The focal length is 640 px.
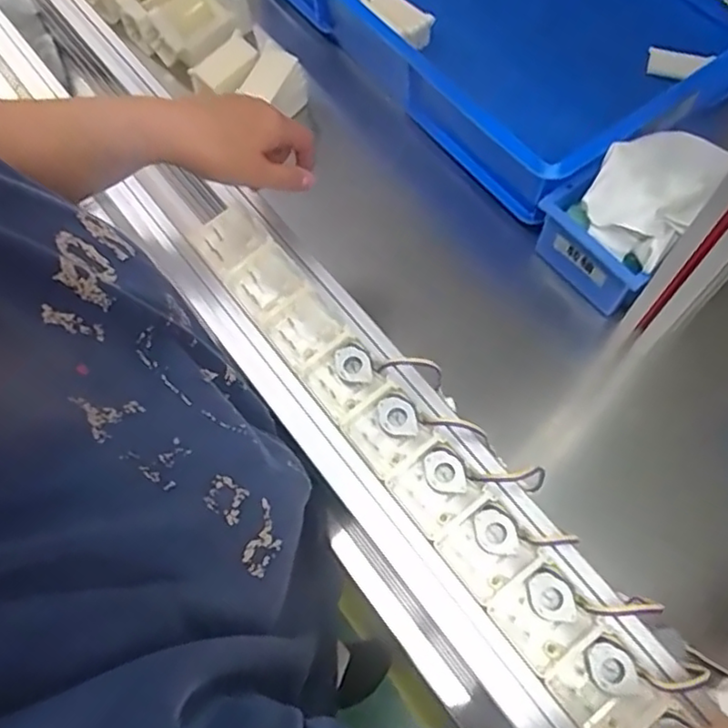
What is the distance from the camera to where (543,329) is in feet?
2.224

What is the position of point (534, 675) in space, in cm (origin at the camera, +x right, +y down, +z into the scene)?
(10.2, 18.7, 38.5)

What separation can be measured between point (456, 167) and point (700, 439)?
1.312 feet

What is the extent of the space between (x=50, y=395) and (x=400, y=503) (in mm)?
242

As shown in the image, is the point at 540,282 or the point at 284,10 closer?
the point at 540,282

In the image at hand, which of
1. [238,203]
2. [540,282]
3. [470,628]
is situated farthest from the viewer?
[540,282]

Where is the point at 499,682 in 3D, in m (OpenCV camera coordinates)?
(0.082, 0.193, 0.388)

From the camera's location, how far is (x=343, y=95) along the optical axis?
78.9 centimetres

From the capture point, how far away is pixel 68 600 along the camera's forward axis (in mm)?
185

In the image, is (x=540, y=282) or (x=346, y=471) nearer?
(x=346, y=471)

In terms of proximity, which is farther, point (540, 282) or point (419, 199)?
point (419, 199)

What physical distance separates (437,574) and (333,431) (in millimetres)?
119

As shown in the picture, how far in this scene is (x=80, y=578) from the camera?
7.65 inches

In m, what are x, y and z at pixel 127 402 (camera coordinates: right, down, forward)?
(-0.106, 0.017, 0.288)

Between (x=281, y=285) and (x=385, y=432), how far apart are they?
5.71 inches

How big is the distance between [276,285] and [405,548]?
8.73 inches

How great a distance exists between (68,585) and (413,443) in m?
0.280

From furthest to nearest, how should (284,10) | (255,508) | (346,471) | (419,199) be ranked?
(284,10) → (419,199) → (346,471) → (255,508)

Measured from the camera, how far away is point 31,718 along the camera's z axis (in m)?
0.150

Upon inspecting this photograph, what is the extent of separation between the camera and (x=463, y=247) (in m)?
0.717

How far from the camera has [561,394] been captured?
66.8cm

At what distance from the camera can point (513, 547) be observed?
0.411 metres

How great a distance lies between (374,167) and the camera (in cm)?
78.1
